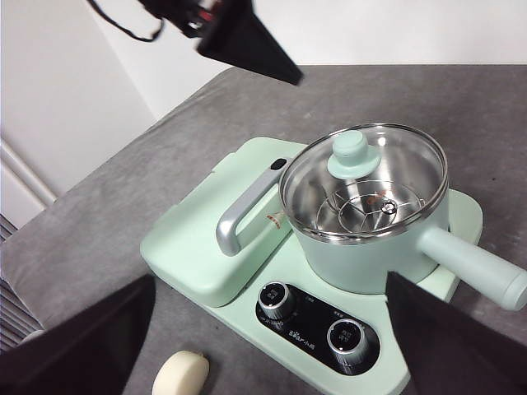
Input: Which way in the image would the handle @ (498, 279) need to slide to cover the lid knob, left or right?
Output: Left
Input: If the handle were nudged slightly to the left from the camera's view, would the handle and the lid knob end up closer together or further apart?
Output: Closer together
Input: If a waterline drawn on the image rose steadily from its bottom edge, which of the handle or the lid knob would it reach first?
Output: The handle
